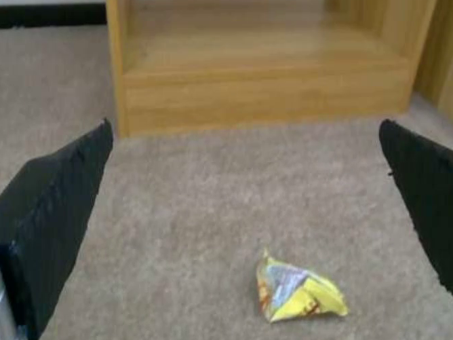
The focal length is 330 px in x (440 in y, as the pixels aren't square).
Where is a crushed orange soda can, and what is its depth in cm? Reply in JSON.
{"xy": [293, 292], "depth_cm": 35.6}
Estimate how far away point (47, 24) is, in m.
0.961
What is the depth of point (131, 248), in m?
0.425
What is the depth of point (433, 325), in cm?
35.5
